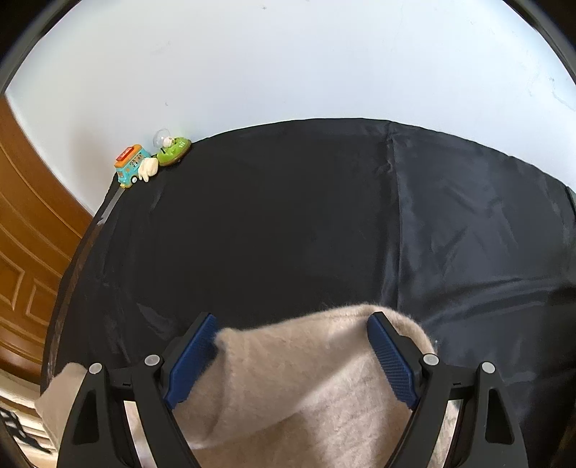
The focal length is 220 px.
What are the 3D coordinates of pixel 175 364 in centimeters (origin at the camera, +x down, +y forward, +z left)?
(4.3, 6.7, 4.2)

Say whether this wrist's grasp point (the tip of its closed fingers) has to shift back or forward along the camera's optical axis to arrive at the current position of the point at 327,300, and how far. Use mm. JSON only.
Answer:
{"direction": "forward", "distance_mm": 55}

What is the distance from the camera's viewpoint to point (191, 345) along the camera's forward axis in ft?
0.269

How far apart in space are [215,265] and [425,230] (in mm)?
220

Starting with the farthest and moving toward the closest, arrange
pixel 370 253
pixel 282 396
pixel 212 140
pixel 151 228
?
pixel 212 140
pixel 151 228
pixel 370 253
pixel 282 396

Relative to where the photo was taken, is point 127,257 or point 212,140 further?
point 212,140

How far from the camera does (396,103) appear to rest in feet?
1.001

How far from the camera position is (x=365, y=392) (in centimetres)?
10.8

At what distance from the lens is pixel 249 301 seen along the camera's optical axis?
19.6 cm

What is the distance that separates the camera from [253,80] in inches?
11.74

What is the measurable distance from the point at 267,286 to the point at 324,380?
0.350 feet

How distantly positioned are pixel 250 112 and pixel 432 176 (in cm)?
32.0

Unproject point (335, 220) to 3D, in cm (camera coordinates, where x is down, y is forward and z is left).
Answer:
(-2.9, 22.5, -4.6)

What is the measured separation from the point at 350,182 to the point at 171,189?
269mm

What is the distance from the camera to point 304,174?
0.270m

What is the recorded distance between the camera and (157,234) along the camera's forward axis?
268 millimetres

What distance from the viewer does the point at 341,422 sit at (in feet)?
0.342

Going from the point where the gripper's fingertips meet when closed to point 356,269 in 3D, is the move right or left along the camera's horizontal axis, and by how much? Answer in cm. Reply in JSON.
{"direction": "right", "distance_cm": 5.8}

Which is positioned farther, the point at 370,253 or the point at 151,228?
the point at 151,228

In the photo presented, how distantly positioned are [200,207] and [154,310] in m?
0.143

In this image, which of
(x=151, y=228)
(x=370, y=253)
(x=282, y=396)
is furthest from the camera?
(x=151, y=228)

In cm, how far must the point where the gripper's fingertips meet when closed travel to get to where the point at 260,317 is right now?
6.8

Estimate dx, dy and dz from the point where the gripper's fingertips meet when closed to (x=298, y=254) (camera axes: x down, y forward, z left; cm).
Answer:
(-3.1, 8.3, -0.7)

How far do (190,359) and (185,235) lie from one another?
0.677ft

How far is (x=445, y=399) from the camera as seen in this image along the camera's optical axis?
0.148 feet

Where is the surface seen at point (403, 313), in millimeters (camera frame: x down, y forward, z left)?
(54, 164, -95)

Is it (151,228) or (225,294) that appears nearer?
(225,294)
